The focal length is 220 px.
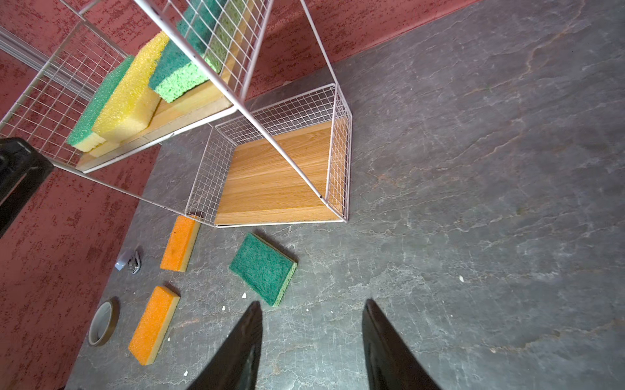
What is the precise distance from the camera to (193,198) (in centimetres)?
57.2

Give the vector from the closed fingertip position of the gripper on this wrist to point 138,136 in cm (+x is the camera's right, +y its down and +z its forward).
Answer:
(-16.0, -9.7, 11.4)

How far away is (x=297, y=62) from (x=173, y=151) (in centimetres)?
49.7

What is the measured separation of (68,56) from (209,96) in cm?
75.9

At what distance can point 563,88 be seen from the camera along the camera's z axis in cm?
27.8

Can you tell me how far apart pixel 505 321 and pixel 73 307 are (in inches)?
36.80

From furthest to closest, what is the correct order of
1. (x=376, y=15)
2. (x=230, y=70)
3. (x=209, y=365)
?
(x=376, y=15)
(x=230, y=70)
(x=209, y=365)

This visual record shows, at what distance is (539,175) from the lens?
256 mm

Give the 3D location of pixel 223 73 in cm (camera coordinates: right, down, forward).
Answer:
(-5.9, -7.5, 15.2)

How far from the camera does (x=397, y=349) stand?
0.067 meters

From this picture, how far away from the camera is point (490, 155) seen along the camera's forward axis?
289 mm

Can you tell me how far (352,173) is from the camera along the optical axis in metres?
0.375

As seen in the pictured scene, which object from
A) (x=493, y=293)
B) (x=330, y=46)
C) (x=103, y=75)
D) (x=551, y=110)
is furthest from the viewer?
(x=103, y=75)

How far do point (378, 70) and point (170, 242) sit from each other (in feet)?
1.880

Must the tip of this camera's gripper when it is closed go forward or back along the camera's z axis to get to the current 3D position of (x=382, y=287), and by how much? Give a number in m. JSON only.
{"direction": "forward", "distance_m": 0.195}

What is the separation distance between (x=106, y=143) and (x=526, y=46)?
57.5 centimetres

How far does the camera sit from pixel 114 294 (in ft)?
1.879

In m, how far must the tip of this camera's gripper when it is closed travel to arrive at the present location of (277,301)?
0.273

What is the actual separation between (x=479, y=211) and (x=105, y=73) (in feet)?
3.059

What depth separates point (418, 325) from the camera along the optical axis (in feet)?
0.843

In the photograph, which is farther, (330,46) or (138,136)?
(330,46)

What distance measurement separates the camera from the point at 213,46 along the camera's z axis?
15.0cm

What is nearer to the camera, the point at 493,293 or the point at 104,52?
the point at 493,293

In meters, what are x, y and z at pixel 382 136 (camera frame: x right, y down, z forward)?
(0.126, -0.086, 0.376)

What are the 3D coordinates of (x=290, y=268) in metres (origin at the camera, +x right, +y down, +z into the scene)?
(-0.028, 0.115, 0.342)

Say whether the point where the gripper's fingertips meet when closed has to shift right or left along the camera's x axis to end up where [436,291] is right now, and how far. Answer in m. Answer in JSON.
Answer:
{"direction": "right", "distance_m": 0.152}

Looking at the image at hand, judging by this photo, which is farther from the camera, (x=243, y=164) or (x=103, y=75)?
(x=103, y=75)
